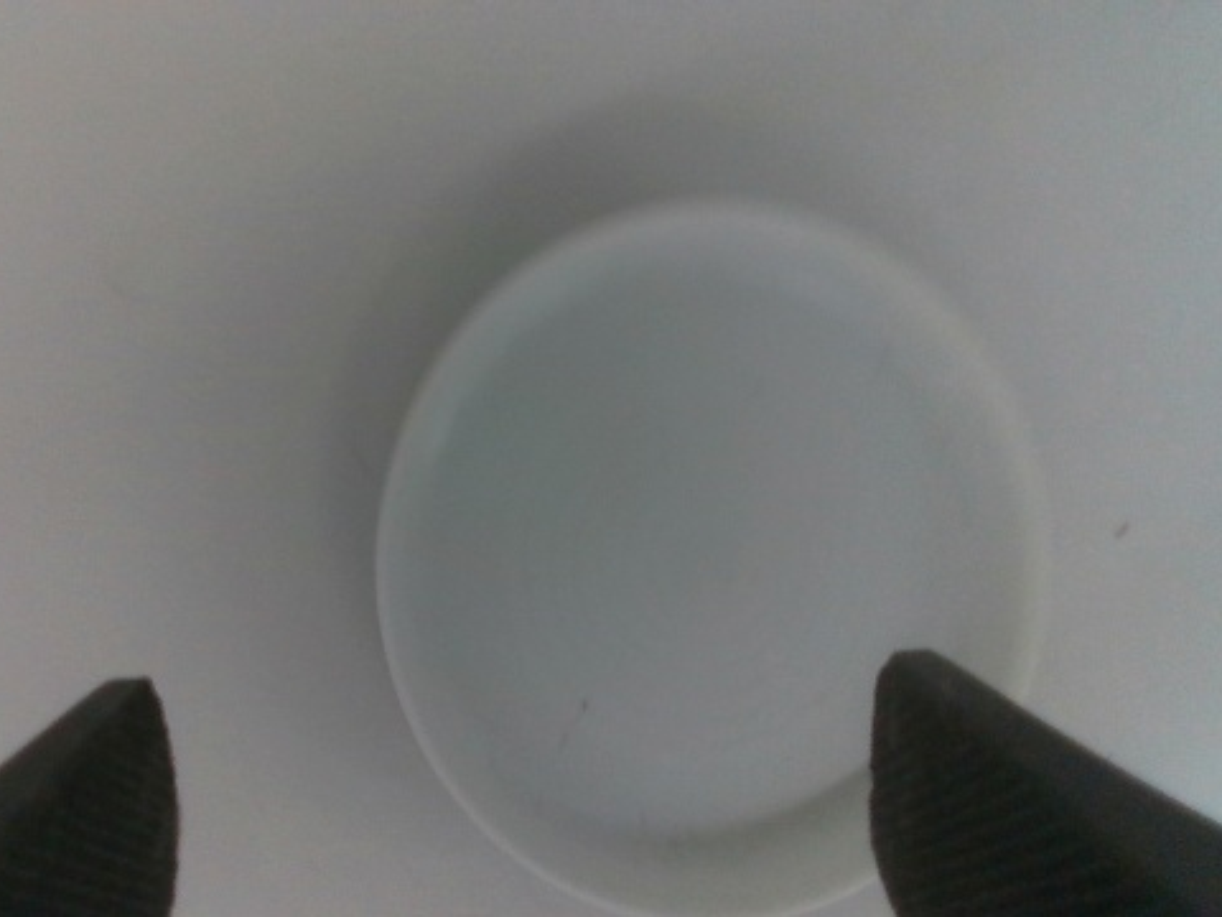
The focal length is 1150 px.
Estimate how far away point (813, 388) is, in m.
0.342
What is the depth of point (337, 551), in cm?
31.5
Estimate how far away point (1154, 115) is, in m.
0.374
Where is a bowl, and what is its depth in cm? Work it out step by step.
Position in the image: (714, 551)
Edge pixels: (485, 831), (921, 284)
Span in pixels = sqrt((921 - 485)**2 + (831 - 284)**2) = 700 px
Physical span ~ 20.7 cm
Depth = focal length * physical span / span in pixels = 1150 * 20.7 / 700 = 34.0 cm
